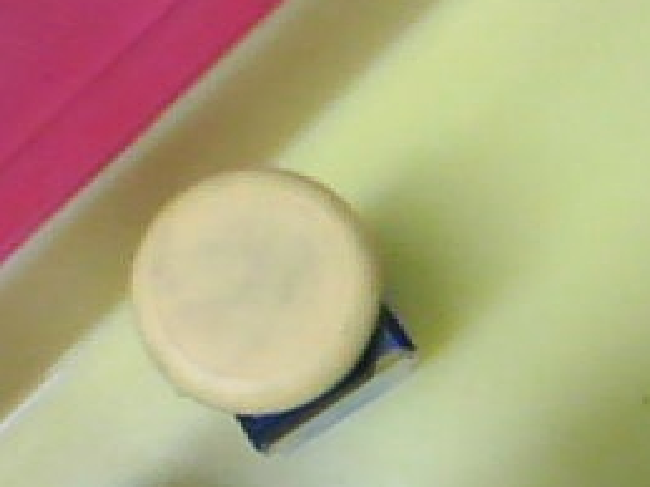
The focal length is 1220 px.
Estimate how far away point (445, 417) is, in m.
0.26
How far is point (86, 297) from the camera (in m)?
0.26
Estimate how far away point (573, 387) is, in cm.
25.6
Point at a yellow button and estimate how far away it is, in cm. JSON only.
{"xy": [257, 274], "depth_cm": 19.0}
